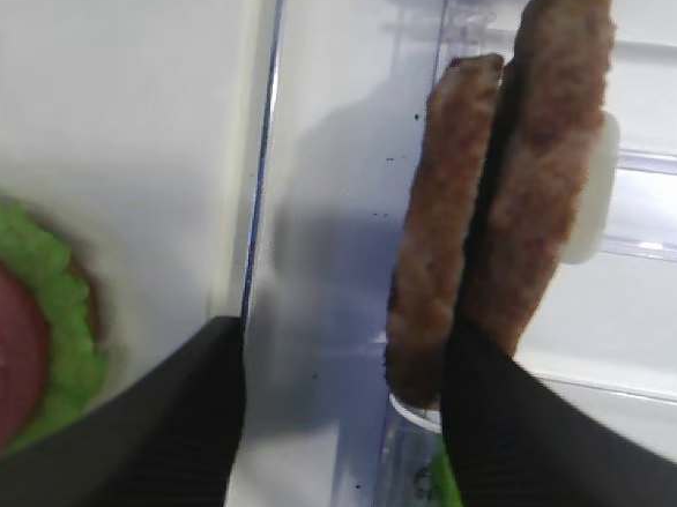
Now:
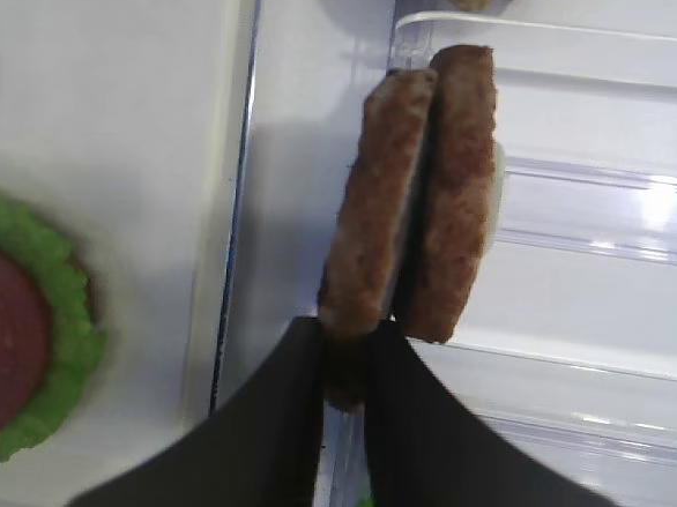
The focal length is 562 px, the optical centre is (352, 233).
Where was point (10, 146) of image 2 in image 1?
[7, 137]
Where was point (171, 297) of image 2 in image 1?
[185, 310]
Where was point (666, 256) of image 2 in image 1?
out of view
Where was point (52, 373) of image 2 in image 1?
[49, 397]
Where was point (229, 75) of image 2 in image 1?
[251, 53]
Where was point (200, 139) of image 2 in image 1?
[218, 128]
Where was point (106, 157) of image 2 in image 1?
[113, 150]
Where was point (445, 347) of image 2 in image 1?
hidden
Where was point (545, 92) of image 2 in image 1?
[633, 67]
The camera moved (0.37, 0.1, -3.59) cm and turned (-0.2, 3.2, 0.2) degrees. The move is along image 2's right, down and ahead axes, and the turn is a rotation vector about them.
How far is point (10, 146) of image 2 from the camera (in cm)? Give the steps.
Same point in image 1: (7, 137)
Lens distortion: small
With the camera's turn undone = (7, 137) rotated by (0.2, -3.2, -0.2) degrees = (-38, 133)
Parallax in x = -38 − 10 = -48 px
Pixels from centre = -38 − 352 = -390 px
Depth = (focal length × move right − pixels from centre × move ahead) / parallax = (562 × 0.37 − (-390) × (-3.59)) / (-48) = (207.94 − 1400.1) / (-48) = -1192.16 / (-48) = 24.8 cm
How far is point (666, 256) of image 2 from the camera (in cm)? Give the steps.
Same point in image 1: out of view, so can't triangulate
Depth ≈ 23.0 cm
